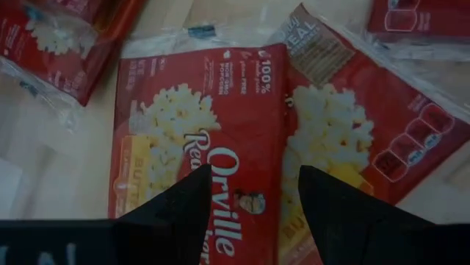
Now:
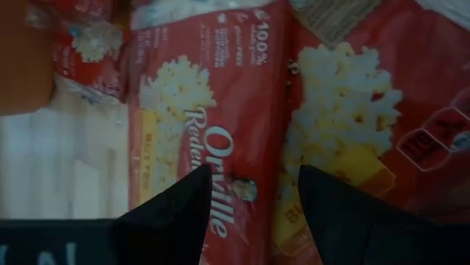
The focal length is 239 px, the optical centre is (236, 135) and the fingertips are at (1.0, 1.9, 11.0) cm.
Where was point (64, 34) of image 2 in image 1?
[19, 11]
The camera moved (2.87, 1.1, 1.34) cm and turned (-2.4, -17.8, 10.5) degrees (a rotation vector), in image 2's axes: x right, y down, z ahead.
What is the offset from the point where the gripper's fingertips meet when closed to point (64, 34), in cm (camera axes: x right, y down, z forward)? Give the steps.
Same point in image 1: (19, 11)
Lens distortion: small
Corrected for the turn = (19, 11) rotated by (2.4, 17.8, -10.5) degrees = (110, 53)
Parallax in x = 110 - 64 = 46 px
Pixels from centre = 110 - 236 = -126 px
Depth = (focal length · move right - pixels from centre · move ahead) / parallax = (239 · 2.87 - (-126) · 1.34) / 46 = (685.93 - (-168.84)) / 46 = 854.77 / 46 = 18.6 cm
Right of the camera ≈ -13.6 cm
Down from the camera ≈ -8.0 cm
From the fingertips = (right, down, depth) - fingertips = (-13.6, -8.0, 18.6) - (1.0, 1.9, 11.0) = (-14.6, -9.9, 7.6) cm
Between the fingers? no
